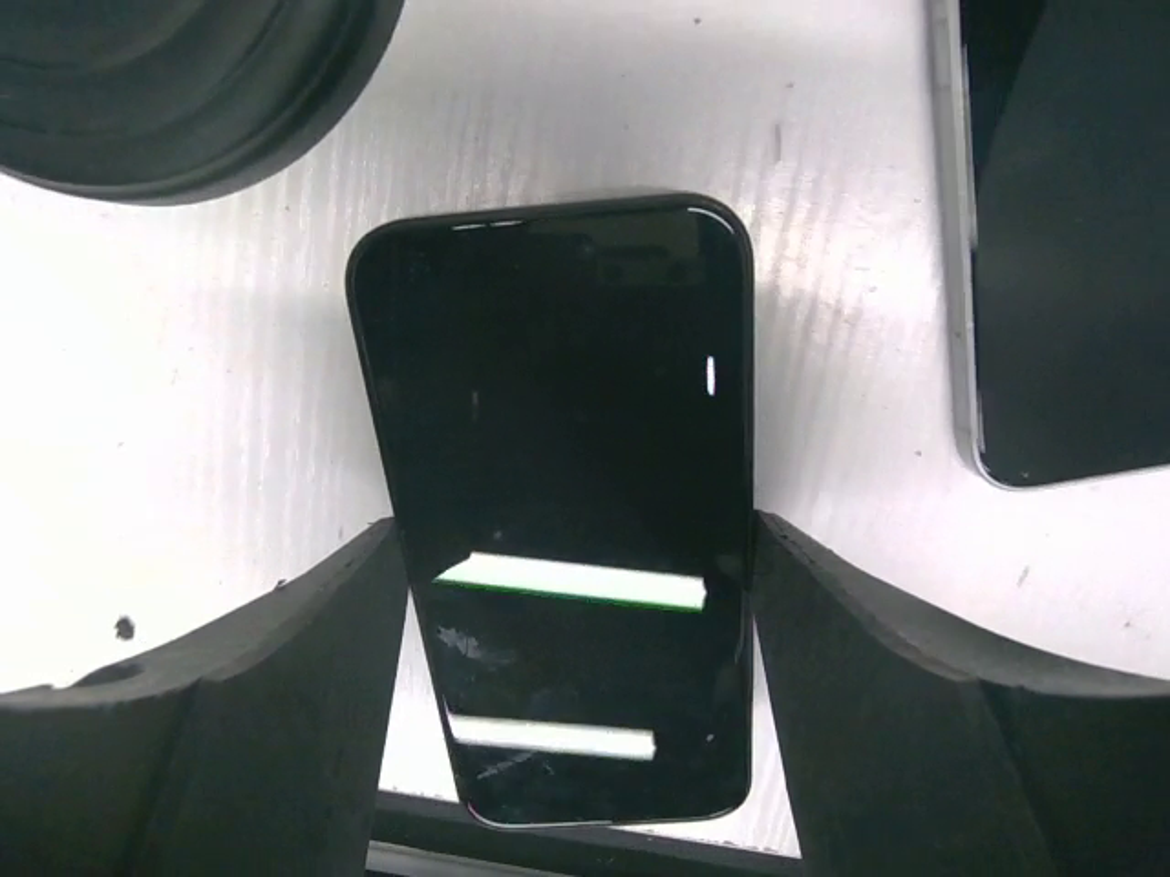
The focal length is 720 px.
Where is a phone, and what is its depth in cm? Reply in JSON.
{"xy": [554, 351], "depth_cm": 12.5}
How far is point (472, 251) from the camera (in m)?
0.119
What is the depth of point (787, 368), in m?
0.145
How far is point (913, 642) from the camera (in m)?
0.082
